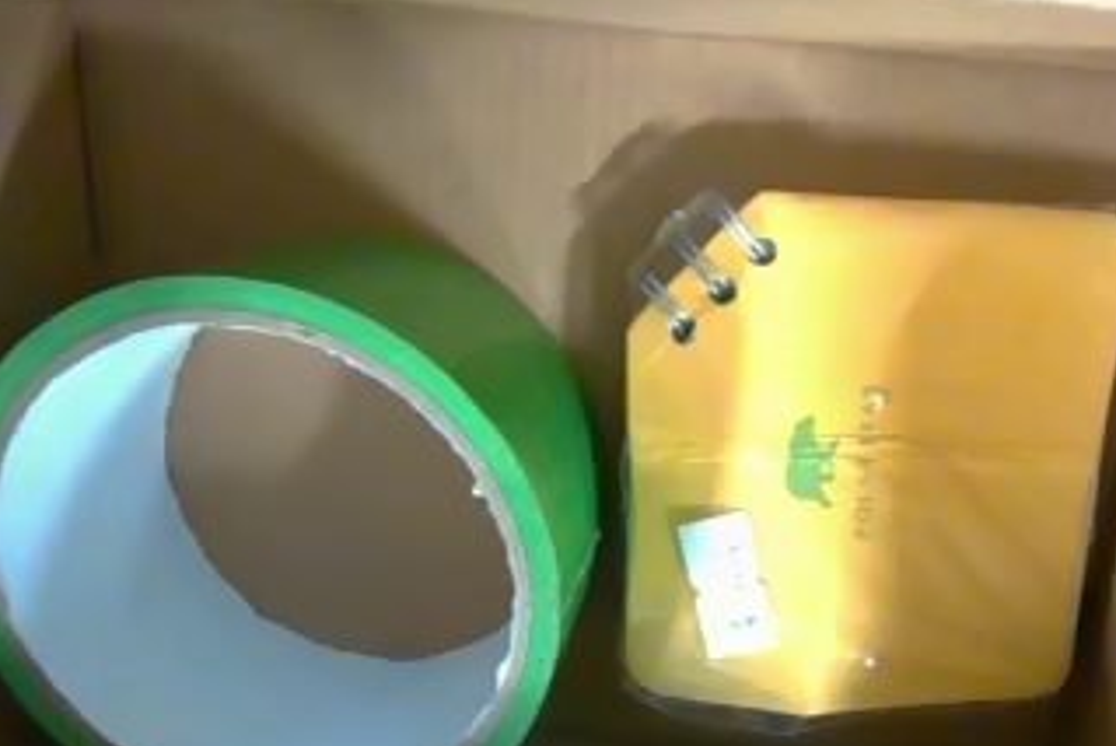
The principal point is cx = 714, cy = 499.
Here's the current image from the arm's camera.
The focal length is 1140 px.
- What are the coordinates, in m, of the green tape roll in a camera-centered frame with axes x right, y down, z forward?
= (-0.074, 0.041, 0.195)
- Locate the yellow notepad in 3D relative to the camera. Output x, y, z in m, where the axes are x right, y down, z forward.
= (0.024, -0.012, 0.178)
